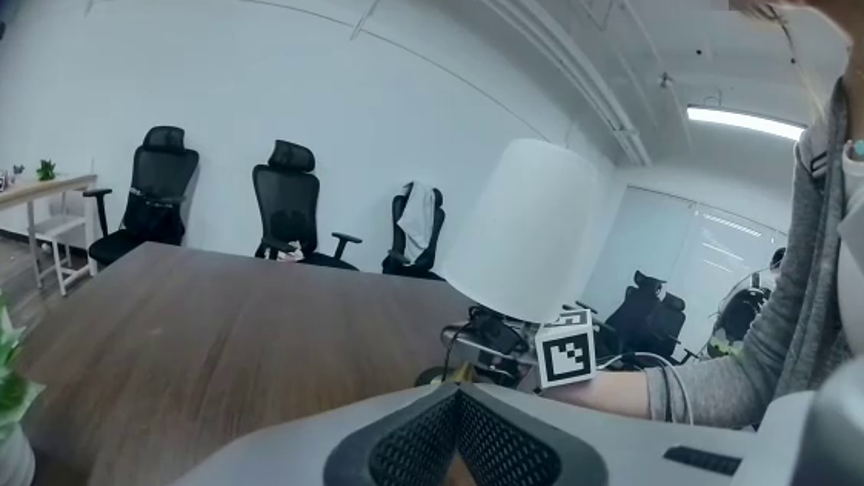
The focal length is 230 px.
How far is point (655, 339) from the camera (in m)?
1.960
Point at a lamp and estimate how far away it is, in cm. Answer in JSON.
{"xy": [525, 234], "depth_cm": 21.0}
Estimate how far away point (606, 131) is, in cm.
274.3
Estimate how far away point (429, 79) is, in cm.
156.7
